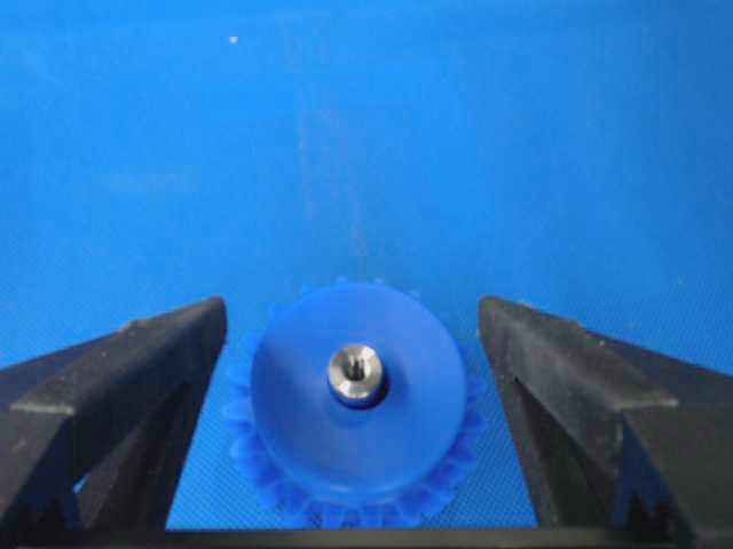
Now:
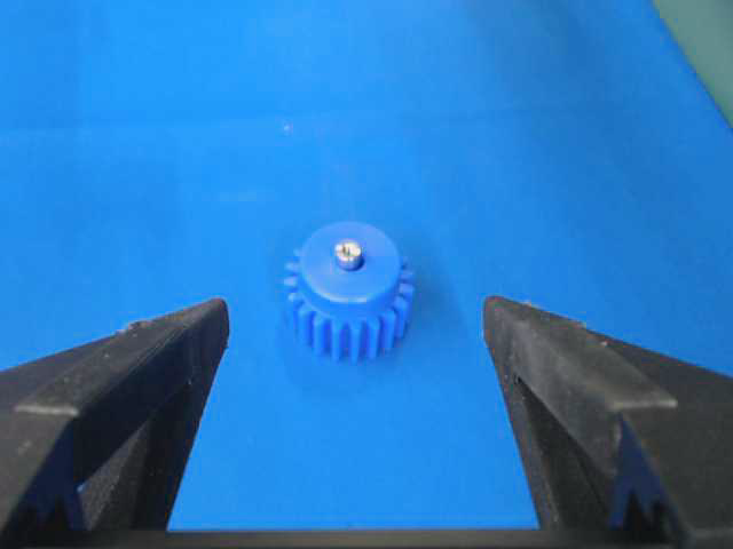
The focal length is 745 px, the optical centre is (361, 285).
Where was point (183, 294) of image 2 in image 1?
hidden
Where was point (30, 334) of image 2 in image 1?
out of view
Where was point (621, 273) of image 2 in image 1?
out of view
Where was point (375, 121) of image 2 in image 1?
[392, 24]
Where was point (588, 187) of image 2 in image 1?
out of view
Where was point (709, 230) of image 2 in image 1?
out of view
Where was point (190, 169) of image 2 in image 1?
[53, 126]
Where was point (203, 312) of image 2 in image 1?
on the gripper
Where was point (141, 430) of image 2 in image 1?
on the gripper
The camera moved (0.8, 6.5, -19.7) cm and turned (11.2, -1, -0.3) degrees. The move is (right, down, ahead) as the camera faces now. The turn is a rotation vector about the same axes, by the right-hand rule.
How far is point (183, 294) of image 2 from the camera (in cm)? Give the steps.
Same point in image 1: hidden, so can't triangulate
Estimated depth ≈ 39.0 cm
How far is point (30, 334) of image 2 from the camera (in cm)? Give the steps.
Same point in image 1: out of view, so can't triangulate
Estimated depth ≈ 37.1 cm
